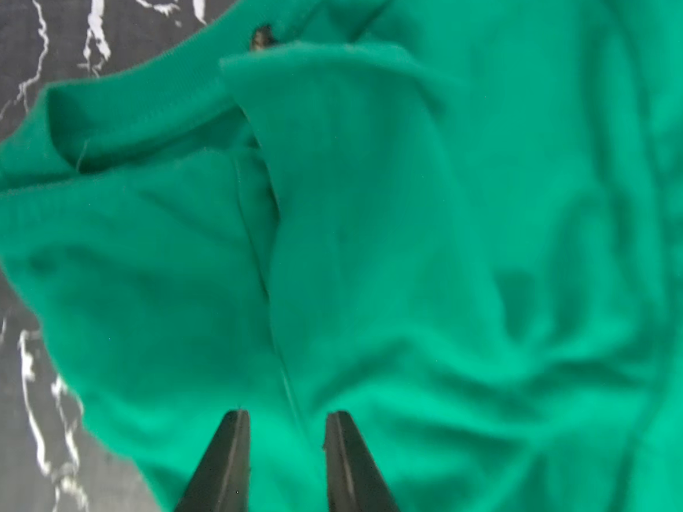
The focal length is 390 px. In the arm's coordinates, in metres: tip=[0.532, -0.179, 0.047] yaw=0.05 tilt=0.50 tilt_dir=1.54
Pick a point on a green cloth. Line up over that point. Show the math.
Green cloth: at (455, 218)
Going straight down, the gripper lands at: (290, 394)
Offset right in the image ~ 0.052 m
Offset up in the image ~ 0.048 m
Image right, in the arm's axes = (cos(yaw), sin(yaw)) = (cos(0.05), sin(0.05)) = (0.999, 0.050)
Image up, in the arm's axes = (-sin(yaw), cos(yaw)) = (-0.050, 0.999)
Move = offset right * image right + offset up * image up = 0.052 * (0.999, 0.050) + 0.048 * (-0.050, 0.999) = (0.050, 0.051) m
Goal = tip + move = (0.532, -0.179) + (0.050, 0.051) = (0.582, -0.128) m
Distance to move = sqrt(0.050**2 + 0.051**2) = 0.071 m
Lined up before the move (within 0.02 m)? 0.071 >= 0.02, so no
